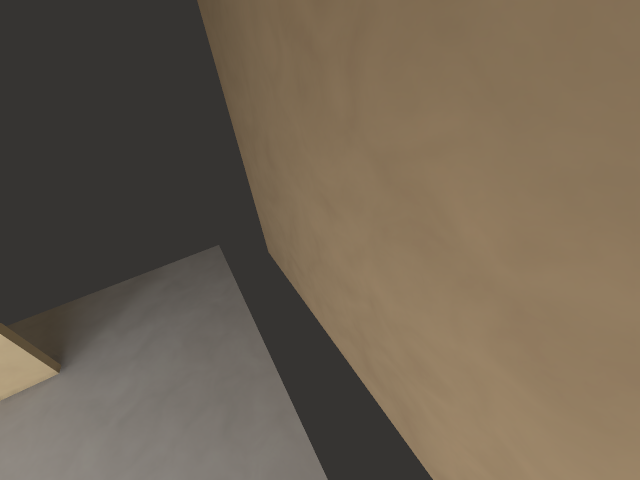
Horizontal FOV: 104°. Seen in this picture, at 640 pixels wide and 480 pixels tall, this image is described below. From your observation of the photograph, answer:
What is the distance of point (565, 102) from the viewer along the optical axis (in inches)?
18.38

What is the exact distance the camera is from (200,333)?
2775 mm

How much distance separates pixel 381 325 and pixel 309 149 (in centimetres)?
109.7

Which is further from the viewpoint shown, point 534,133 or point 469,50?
point 469,50

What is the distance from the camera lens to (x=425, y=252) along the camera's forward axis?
0.93 metres

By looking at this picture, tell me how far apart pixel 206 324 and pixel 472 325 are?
2786 mm

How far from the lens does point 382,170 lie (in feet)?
3.16

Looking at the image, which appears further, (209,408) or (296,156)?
(209,408)

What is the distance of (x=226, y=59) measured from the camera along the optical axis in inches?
81.53

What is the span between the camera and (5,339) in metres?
2.17

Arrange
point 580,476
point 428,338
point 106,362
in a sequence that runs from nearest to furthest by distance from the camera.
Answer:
1. point 580,476
2. point 428,338
3. point 106,362

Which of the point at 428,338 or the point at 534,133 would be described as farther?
the point at 428,338

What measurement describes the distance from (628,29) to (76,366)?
4066mm

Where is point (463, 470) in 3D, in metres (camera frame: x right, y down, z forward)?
(0.740, 1.188, 1.292)

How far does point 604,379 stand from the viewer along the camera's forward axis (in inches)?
22.99

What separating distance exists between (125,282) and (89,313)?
1.769 ft

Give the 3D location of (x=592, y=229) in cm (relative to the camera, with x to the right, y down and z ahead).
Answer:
(54.6, -2.1, 50.2)

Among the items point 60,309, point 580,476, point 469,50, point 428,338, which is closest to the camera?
point 469,50

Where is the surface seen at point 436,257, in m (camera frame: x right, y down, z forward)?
(0.415, 0.062, 0.893)

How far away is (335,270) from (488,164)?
1249mm

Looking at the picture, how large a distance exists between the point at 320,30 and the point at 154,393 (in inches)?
118.35

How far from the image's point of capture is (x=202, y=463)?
186.4 centimetres

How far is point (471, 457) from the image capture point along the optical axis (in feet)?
3.88
